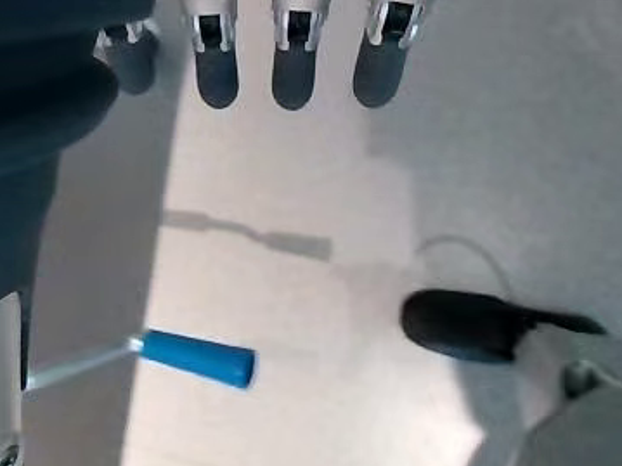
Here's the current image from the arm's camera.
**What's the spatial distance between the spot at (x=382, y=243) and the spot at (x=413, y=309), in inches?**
3.0 inches

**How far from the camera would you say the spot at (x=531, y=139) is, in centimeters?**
60.3 centimeters

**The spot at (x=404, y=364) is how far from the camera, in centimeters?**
62.3 centimeters

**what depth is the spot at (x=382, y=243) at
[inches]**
24.5 inches

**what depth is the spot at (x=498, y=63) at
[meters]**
0.604 meters

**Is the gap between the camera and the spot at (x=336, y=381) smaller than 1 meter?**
Yep

